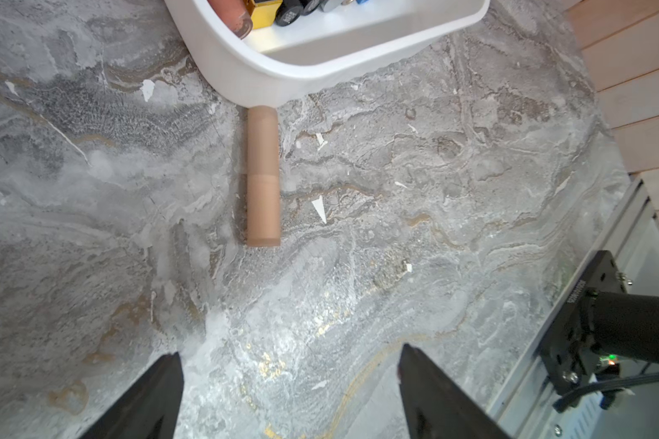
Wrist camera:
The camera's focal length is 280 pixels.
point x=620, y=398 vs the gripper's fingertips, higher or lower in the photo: lower
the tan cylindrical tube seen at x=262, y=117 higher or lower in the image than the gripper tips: higher
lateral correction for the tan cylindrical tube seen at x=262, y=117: left
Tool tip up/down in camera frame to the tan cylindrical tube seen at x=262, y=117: up
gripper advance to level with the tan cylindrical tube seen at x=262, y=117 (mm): 113
